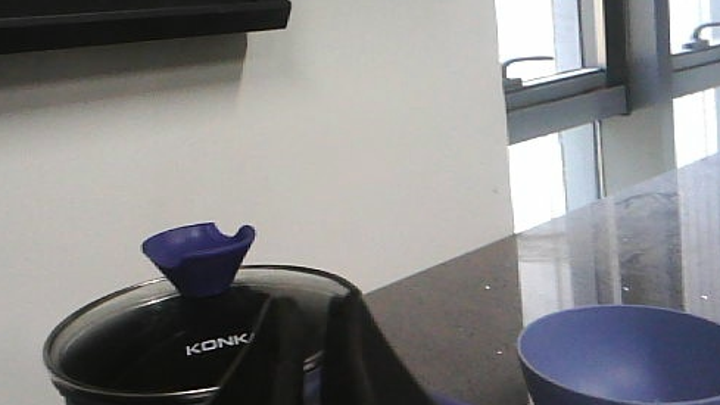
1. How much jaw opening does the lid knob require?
4.8 centimetres
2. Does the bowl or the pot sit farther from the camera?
the bowl
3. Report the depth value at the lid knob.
38.0 centimetres
